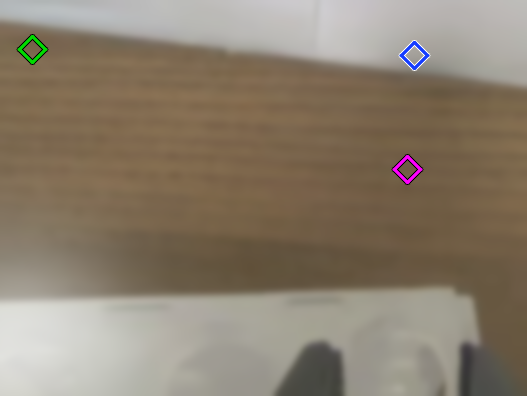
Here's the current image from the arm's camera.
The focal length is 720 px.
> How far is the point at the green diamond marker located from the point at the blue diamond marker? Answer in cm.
14.6 cm
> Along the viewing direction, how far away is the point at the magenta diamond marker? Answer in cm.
25.4 cm
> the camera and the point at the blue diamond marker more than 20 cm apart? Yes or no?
yes
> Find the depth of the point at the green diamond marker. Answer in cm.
29.2 cm
